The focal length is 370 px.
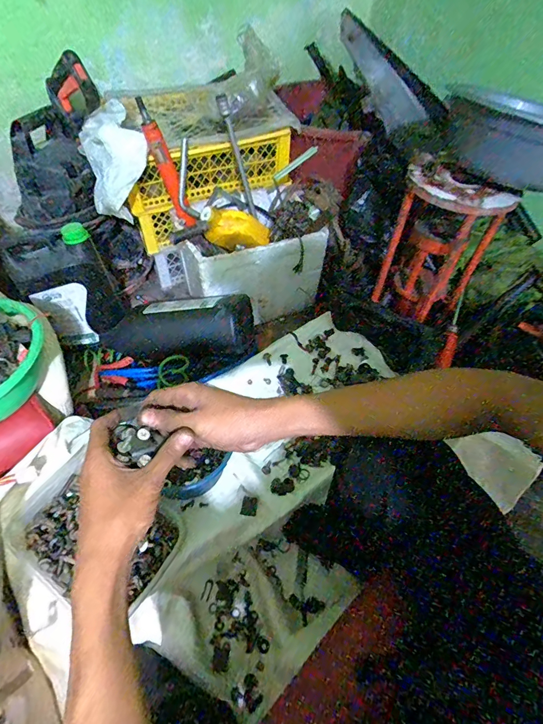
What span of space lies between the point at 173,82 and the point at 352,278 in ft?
2.328

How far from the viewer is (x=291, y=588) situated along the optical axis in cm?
69.3

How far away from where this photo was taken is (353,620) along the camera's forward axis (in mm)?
500

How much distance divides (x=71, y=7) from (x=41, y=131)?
28.4 cm

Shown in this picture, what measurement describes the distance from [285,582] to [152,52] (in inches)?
50.05

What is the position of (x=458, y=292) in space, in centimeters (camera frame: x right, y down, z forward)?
(45.6, -16.8, 91.2)

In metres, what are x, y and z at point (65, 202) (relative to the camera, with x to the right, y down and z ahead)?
(-0.474, -0.367, 0.860)

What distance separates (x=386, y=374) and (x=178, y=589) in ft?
1.925

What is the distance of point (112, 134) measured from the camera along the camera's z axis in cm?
81.6

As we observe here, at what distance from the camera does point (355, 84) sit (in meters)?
1.040

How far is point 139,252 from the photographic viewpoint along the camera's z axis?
1.070 metres

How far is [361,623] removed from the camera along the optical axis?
49.8 cm

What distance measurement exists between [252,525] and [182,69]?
3.710ft

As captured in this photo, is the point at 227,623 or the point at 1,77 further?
the point at 1,77

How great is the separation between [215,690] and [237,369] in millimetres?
547

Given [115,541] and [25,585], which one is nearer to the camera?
[115,541]

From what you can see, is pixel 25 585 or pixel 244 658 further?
pixel 244 658

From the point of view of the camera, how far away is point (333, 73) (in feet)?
3.573

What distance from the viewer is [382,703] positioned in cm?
43.8

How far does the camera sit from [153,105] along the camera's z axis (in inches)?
39.42

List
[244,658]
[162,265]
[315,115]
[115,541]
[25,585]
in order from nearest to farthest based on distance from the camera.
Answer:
[115,541]
[25,585]
[244,658]
[162,265]
[315,115]

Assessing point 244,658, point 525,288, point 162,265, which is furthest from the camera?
point 162,265

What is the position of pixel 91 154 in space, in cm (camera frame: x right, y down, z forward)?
(-42.2, -48.7, 87.9)
